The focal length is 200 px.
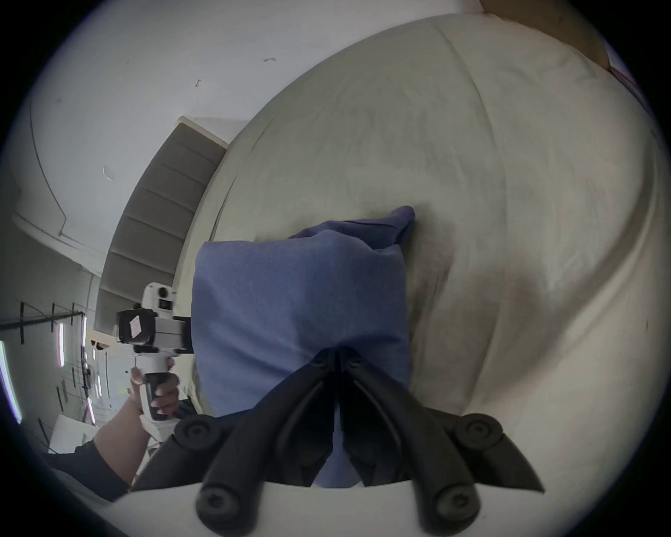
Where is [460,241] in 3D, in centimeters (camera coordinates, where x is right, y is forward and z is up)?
(6.8, 9.3, 1.5)

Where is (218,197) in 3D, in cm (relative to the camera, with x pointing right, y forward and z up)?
(-32.4, 46.8, 19.8)

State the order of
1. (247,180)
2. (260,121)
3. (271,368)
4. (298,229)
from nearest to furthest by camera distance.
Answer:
(271,368), (298,229), (247,180), (260,121)

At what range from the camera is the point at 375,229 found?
4.64 inches

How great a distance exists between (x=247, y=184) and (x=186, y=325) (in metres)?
0.27

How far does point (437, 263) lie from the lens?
9.8 cm

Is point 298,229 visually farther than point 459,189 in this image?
Yes

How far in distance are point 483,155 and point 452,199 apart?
1.73 inches

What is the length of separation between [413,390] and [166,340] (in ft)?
0.93

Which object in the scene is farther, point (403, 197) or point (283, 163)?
point (283, 163)

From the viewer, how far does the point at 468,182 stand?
9.7 cm

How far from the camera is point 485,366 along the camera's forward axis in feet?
0.22

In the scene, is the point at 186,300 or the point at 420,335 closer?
the point at 420,335

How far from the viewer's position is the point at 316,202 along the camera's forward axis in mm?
176

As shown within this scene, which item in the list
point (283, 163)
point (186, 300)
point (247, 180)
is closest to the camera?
point (283, 163)

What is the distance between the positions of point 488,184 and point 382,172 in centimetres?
7.9

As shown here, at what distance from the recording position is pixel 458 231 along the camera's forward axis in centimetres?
9.5

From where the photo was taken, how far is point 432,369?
8.3 cm

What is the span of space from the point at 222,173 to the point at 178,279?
0.42 metres

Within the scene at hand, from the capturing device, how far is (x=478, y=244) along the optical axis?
86mm

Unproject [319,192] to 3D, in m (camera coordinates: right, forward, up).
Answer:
(-0.015, 0.179, 0.072)

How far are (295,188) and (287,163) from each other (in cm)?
7.2

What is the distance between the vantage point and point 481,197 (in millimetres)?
90
